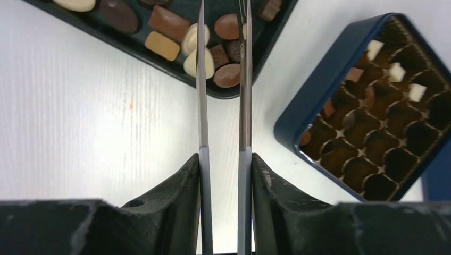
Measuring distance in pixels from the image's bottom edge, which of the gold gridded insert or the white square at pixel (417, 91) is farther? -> the white square
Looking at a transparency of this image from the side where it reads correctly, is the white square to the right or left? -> right
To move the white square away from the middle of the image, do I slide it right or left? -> right
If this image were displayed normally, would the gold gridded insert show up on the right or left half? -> right
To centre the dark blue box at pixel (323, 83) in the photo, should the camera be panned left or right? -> right
